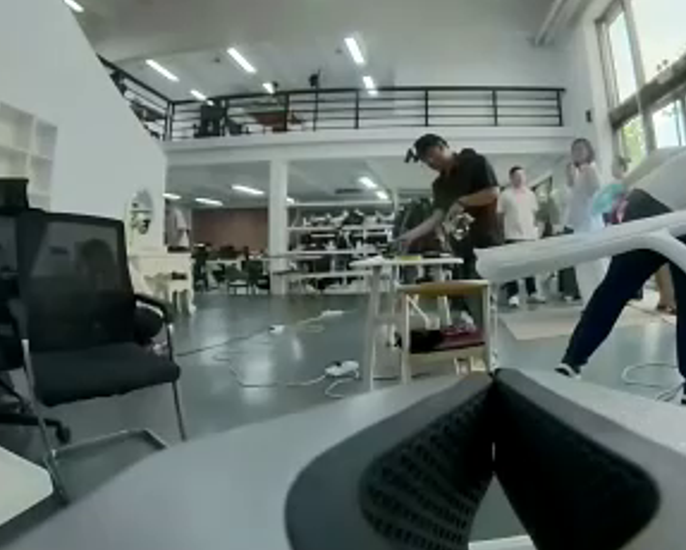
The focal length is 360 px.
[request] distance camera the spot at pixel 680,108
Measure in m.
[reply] I'd estimate 2.438 m.
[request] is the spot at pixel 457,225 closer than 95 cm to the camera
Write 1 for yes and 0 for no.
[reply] 0
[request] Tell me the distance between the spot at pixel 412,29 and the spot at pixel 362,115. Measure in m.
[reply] ~1.841 m
